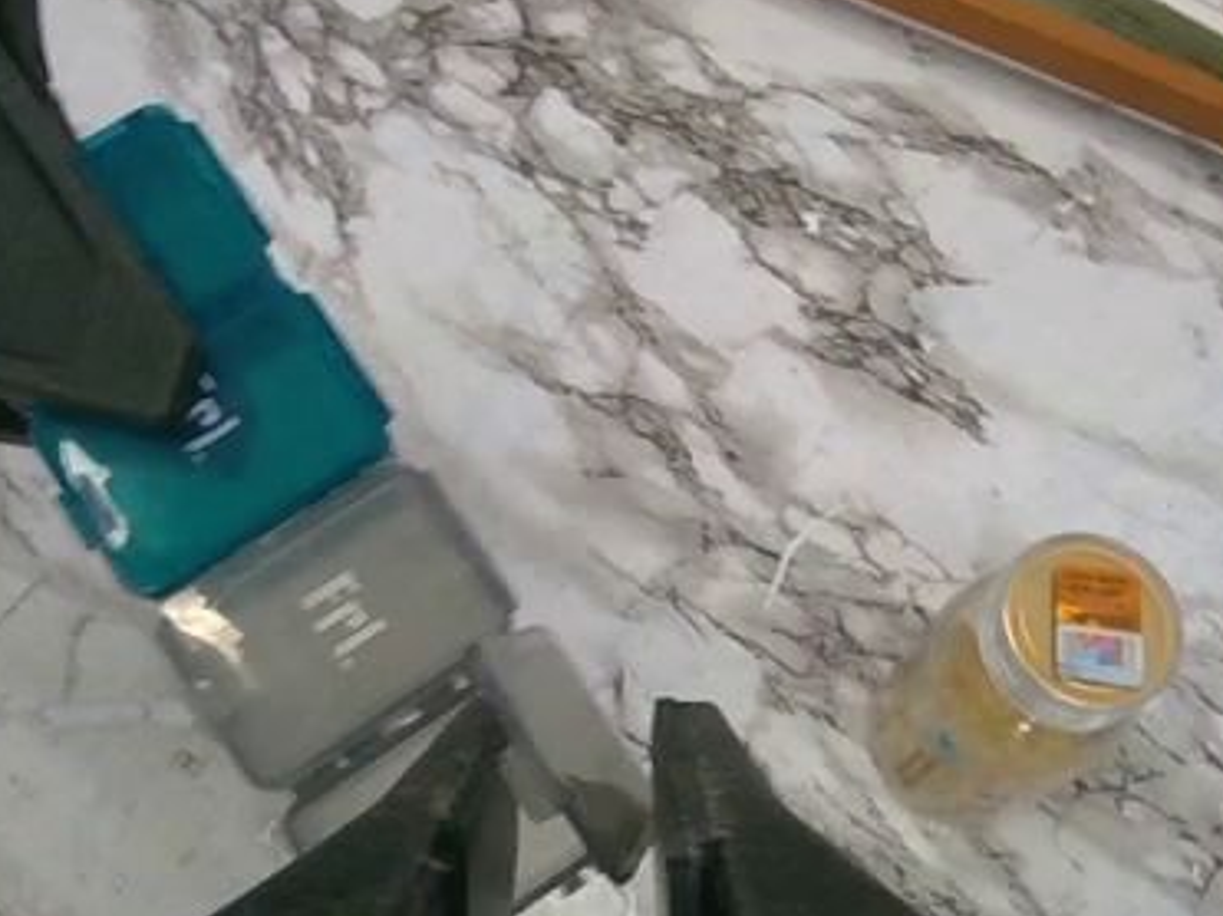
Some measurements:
Q: I'm wondering whether the jar at <1040, 663> is less wide than 7 centimeters.
A: yep
Q: What's the depth to the jar at <1040, 663>? Use a full sentence.
A: The distance between the camera and the jar at <1040, 663> comes out to 26.2 centimeters.
